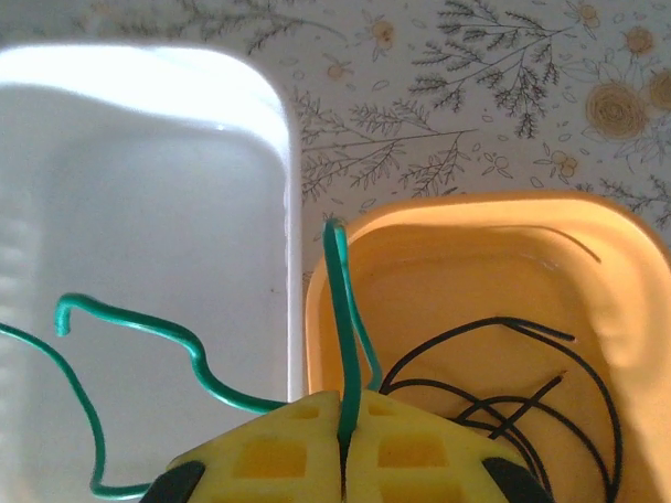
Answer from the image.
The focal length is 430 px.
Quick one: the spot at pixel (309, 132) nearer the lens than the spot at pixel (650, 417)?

no

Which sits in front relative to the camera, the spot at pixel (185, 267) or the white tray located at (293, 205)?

The white tray located at (293, 205) is nearer the lens.

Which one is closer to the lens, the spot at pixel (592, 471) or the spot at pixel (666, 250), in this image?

The spot at pixel (666, 250) sits closer.

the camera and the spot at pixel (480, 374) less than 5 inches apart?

no

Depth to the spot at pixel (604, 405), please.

9.0 inches.

